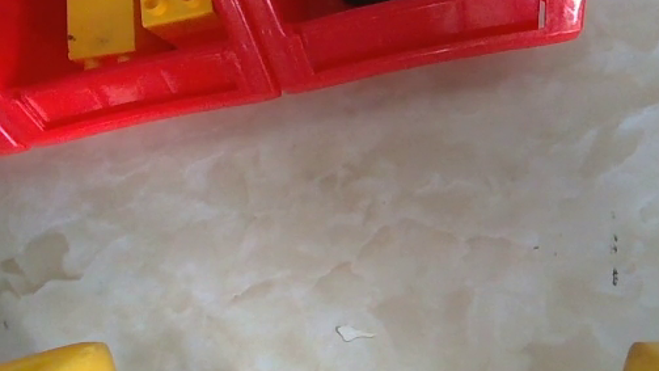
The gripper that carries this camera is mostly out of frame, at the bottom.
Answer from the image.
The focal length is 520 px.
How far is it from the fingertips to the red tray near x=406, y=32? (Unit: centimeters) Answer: 13.6 cm
